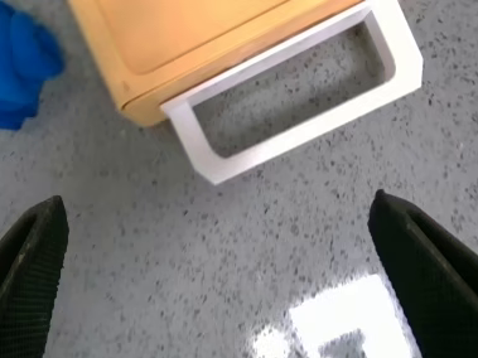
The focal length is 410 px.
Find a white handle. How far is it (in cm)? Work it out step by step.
Location: (400, 86)
Edges: (184, 147), (412, 34)
Span in the image = √((412 − 184)² + (147 − 34)²) = 254 px
Actual span ≈ 14.6 cm
Distance = focal length × actual span / span in the image = 410 × 14.6 / 254 = 23.6 cm
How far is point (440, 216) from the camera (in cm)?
27.8
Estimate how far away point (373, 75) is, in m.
0.28
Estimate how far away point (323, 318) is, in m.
0.29
